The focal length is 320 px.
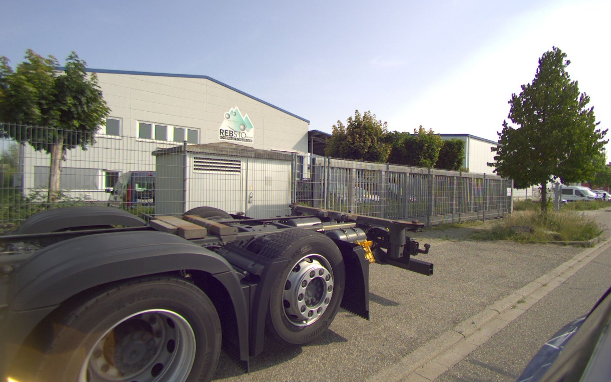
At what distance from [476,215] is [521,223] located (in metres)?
3.51

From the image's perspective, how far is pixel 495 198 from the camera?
1542cm

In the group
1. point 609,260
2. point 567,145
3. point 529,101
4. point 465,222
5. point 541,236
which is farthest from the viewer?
point 465,222

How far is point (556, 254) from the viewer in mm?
7327

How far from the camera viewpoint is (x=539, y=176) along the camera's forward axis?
10.4 m

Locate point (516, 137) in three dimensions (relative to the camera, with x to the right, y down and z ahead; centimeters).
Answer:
(742, -167, 1089)

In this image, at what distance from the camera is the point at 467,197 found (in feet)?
44.2

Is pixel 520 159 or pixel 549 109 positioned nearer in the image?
pixel 549 109

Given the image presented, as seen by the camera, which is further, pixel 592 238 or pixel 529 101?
pixel 529 101

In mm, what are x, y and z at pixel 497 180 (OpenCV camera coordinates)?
(9669, -310, 15583)

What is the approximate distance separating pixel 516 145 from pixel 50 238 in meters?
12.6

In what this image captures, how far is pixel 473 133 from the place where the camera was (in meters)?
36.0

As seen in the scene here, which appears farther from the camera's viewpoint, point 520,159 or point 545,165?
point 520,159

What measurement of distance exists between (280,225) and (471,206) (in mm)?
12257

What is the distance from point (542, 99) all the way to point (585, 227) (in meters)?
4.06

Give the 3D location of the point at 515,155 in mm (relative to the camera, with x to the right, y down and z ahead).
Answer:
(7274, -1031, 10735)

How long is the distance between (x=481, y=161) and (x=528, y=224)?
3176cm

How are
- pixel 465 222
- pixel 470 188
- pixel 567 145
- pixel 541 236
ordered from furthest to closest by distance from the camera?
pixel 470 188, pixel 465 222, pixel 567 145, pixel 541 236

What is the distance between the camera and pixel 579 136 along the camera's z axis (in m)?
9.50

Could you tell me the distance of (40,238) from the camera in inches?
104

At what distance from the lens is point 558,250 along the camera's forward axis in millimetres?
8062

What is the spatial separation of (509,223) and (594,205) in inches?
1078

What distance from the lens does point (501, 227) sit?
32.7 ft
